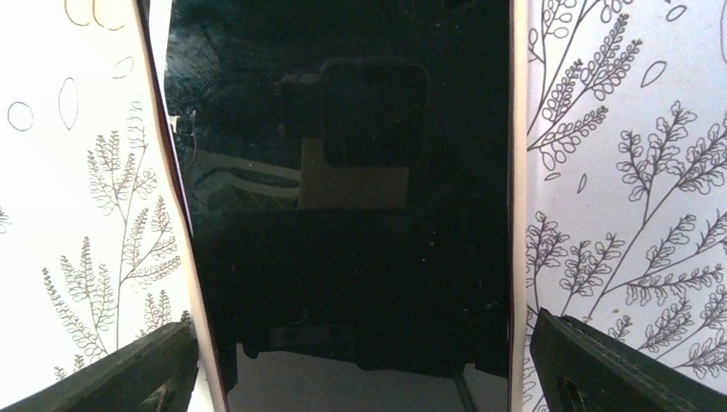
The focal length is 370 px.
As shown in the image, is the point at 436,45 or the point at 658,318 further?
the point at 658,318

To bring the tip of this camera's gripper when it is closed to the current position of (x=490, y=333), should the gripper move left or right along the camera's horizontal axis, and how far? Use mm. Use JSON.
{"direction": "right", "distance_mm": 32}

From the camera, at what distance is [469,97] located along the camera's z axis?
8.3 cm

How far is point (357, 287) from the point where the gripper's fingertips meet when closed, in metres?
0.01

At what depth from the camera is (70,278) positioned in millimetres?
91

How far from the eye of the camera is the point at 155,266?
9.1 cm

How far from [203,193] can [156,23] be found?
3.7 cm

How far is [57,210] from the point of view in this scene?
8.7 centimetres

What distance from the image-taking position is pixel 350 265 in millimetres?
91

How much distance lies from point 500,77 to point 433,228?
0.124ft

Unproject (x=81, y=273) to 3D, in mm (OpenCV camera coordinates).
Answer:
(-71, 16, 91)

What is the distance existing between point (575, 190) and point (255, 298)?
0.09 m

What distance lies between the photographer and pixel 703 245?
9.7cm

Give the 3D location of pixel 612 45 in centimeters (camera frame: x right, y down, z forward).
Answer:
(5.7, -3.8, 8.3)

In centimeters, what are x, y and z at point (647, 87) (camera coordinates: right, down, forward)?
(6.7, -2.9, 8.6)

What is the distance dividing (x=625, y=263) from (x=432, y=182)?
0.191ft

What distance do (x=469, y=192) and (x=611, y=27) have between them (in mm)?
49

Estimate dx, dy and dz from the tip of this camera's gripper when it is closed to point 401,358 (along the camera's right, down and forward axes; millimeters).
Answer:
(8, 6, 2)

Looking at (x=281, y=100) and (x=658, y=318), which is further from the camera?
(x=658, y=318)

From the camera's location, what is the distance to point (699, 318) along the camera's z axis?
102 millimetres

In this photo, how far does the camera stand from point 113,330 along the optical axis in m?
0.10

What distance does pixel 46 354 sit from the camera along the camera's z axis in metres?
0.10

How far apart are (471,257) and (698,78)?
6.8 centimetres
